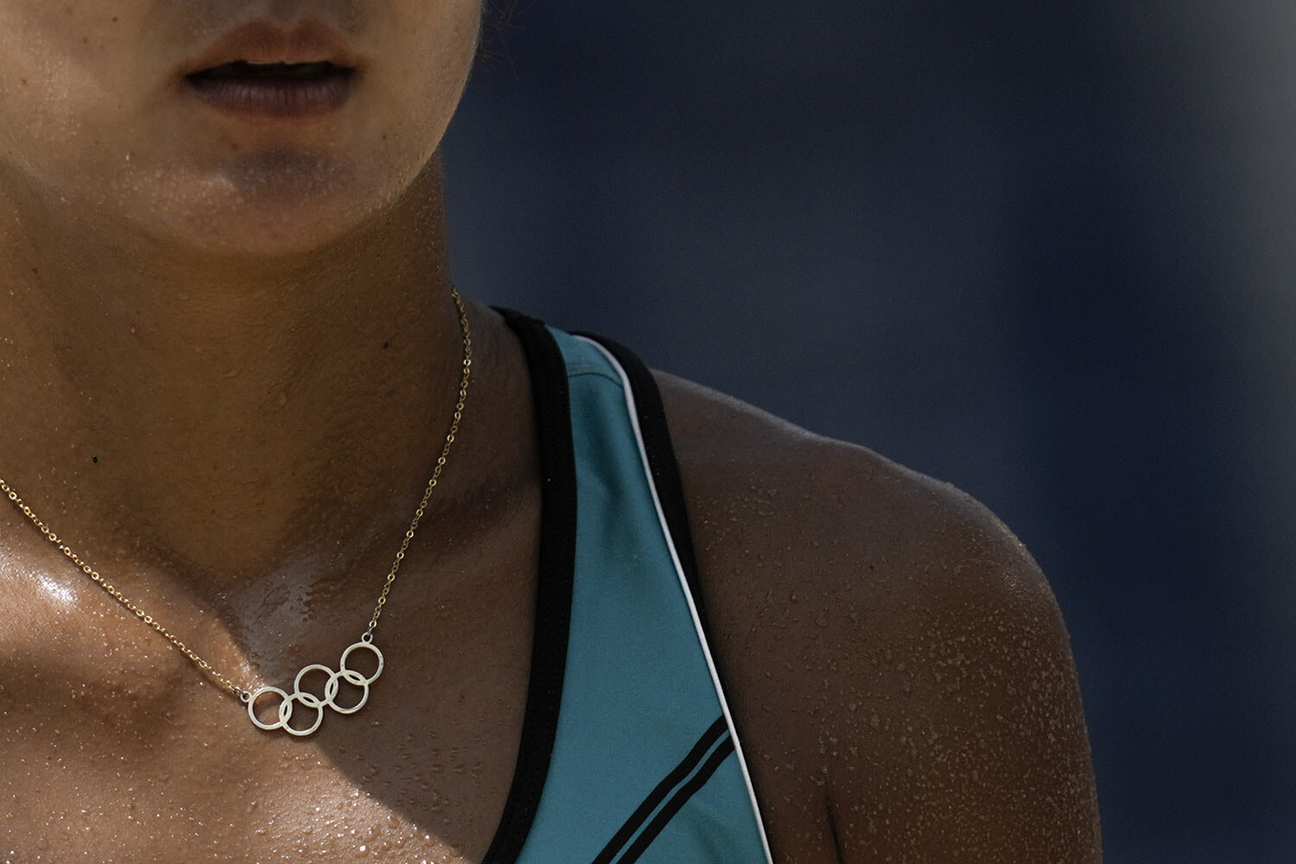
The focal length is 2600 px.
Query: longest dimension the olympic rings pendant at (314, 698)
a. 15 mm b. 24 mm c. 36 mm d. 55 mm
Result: c
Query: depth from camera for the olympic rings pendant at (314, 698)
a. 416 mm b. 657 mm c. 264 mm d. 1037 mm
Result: b
